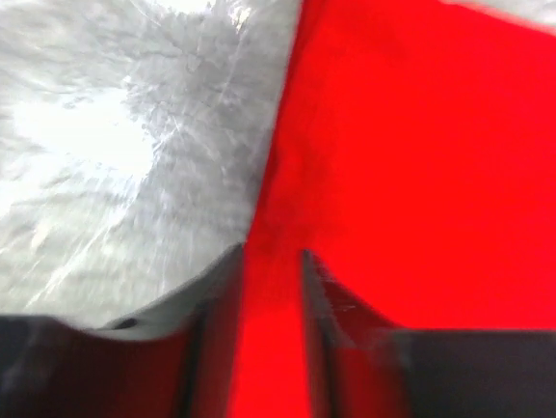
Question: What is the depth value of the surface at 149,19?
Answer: About 14.7 cm.

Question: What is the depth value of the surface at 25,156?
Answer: About 15.9 cm.

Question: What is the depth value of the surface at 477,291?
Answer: About 22.2 cm.

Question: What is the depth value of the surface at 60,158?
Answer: About 16.1 cm.

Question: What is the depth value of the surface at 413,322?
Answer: About 22.3 cm.

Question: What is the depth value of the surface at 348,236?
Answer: About 19.4 cm.

